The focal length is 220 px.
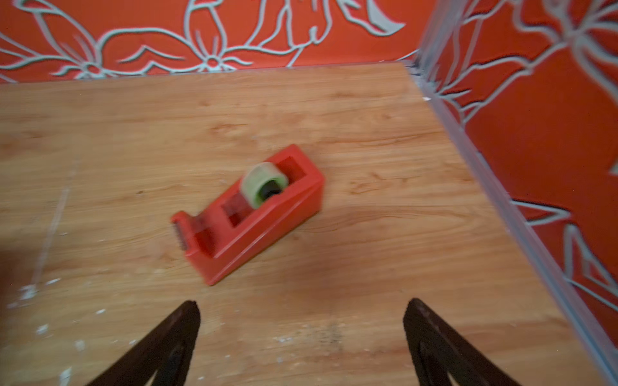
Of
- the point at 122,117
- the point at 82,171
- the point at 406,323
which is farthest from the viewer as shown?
the point at 122,117

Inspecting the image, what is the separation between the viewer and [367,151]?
325mm

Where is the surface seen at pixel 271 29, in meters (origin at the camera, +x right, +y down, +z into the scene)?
(-0.059, -0.282, 0.411)

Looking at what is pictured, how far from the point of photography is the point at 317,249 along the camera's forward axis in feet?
0.812

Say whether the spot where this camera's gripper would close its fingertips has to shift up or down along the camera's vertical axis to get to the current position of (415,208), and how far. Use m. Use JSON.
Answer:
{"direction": "up", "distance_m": 0.027}

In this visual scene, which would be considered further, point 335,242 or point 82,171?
point 82,171

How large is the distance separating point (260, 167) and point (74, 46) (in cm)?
47.3

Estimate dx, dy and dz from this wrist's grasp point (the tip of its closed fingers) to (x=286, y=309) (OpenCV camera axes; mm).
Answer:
(-17, 61, 120)

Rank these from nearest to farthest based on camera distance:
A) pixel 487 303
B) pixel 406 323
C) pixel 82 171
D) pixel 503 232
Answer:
pixel 406 323, pixel 487 303, pixel 503 232, pixel 82 171

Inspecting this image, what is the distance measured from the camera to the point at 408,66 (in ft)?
1.593

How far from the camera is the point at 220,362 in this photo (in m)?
0.193

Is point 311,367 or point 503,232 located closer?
point 311,367

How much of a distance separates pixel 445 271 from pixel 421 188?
102 millimetres

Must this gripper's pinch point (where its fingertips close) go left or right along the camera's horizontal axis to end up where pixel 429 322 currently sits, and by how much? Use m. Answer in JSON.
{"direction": "right", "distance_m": 0.046}

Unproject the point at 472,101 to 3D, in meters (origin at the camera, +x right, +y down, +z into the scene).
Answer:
(0.302, -0.145, 0.384)

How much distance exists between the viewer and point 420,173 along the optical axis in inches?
11.96

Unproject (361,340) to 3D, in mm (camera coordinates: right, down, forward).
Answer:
(55, 132, 202)

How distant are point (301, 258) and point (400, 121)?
271 mm

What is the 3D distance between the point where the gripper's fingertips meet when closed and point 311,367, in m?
0.137

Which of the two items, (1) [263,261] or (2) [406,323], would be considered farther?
(1) [263,261]

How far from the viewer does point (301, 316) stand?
0.212 meters

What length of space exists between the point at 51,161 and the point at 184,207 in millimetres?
227

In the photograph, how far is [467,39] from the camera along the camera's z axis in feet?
1.263

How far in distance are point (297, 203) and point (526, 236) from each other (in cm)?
32.3

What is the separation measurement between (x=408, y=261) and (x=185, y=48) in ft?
1.659

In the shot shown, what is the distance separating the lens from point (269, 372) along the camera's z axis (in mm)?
190

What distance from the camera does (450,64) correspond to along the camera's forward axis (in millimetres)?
426
